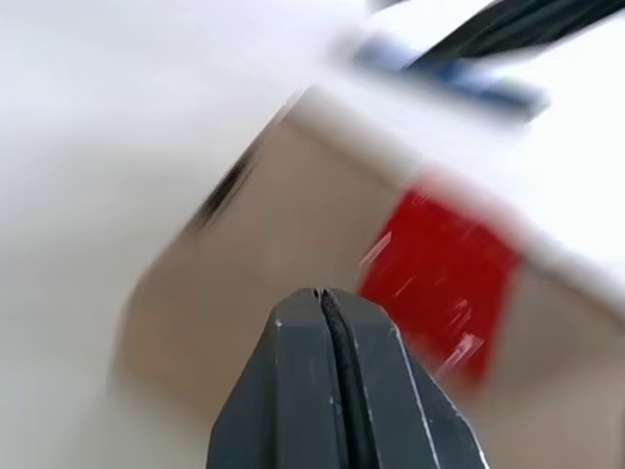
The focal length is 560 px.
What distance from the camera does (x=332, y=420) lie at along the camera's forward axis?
6.0cm

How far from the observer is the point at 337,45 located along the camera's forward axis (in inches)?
11.35

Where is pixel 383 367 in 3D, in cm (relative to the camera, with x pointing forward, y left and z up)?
(6.6, -0.8, -1.6)

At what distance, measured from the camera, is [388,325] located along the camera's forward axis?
0.07 m

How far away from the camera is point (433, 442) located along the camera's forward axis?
59 millimetres

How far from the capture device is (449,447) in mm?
59

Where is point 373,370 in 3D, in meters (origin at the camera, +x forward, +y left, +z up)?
(0.065, -0.007, -0.016)

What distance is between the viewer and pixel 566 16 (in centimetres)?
19.6

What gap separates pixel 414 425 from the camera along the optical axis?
0.06 metres

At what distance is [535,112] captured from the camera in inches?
12.66

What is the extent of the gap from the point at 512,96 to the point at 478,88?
23 mm
